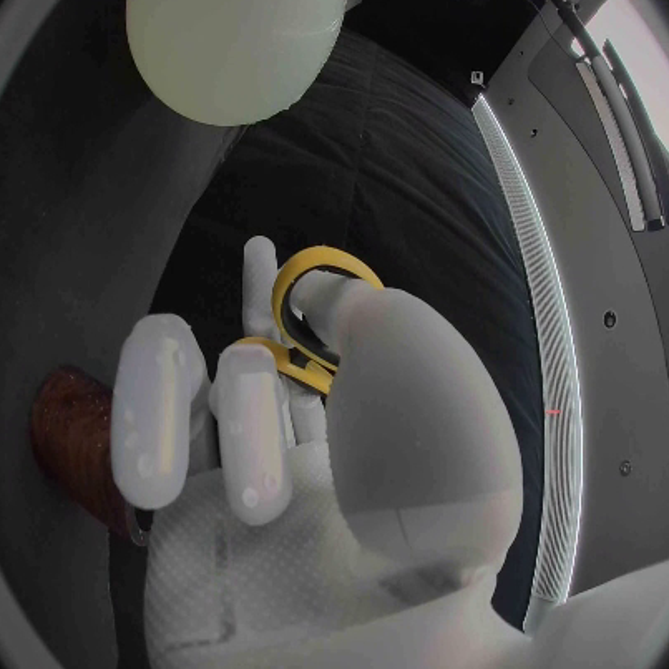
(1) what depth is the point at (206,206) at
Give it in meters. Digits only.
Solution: 0.559
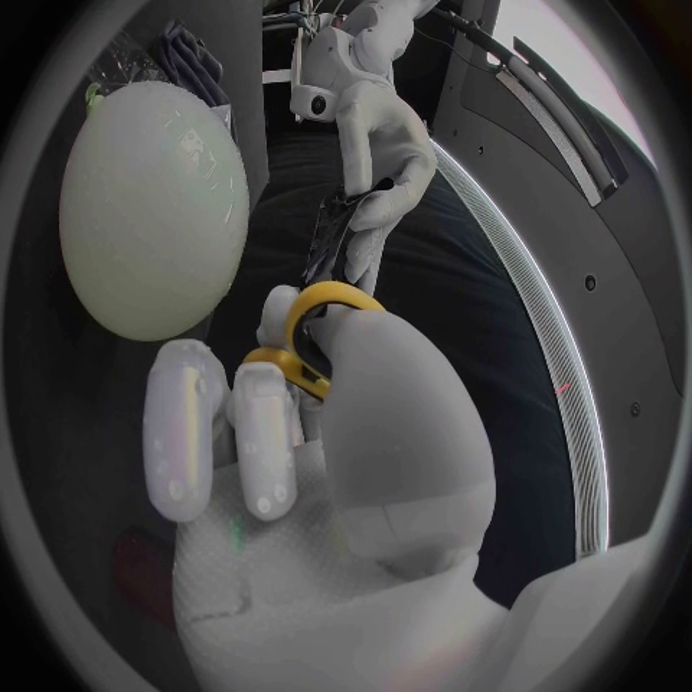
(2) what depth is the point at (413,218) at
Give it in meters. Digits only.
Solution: 1.162
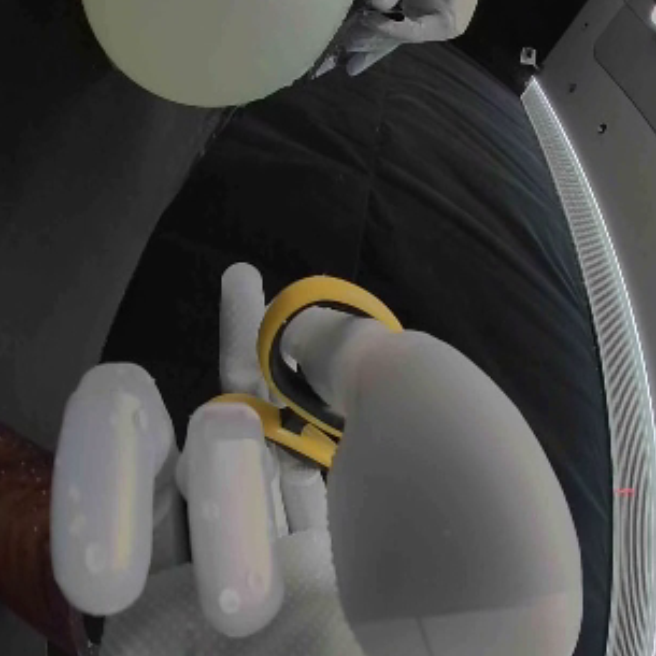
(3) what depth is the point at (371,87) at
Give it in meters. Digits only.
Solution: 1.140
